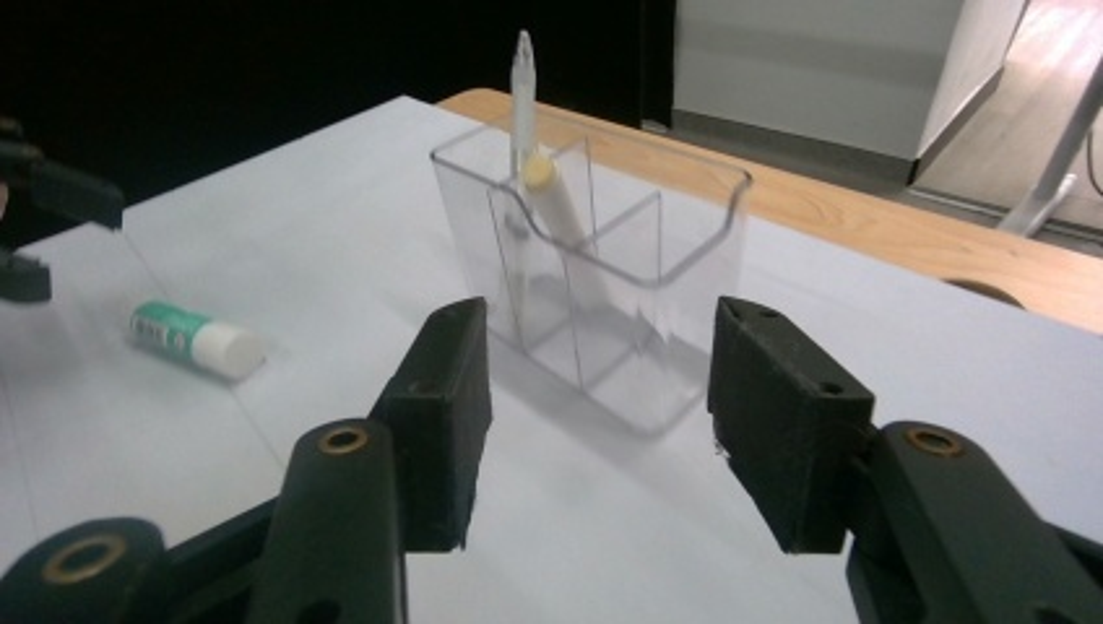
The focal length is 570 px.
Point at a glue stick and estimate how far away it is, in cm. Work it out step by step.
Position in the image: (186, 334)
Endpoints: (188, 360), (204, 316)
Apparent size = sqrt((204 - 188)**2 + (360 - 316)**2) = 47 px
Actual size ~ 2.5 cm
Depth = focal length * actual size / apparent size = 570 * 2.5 / 47 = 30.3 cm
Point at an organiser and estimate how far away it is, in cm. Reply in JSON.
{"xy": [599, 240], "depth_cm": 22.3}
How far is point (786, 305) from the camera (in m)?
0.296
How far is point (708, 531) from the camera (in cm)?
21.0
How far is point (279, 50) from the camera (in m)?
1.007
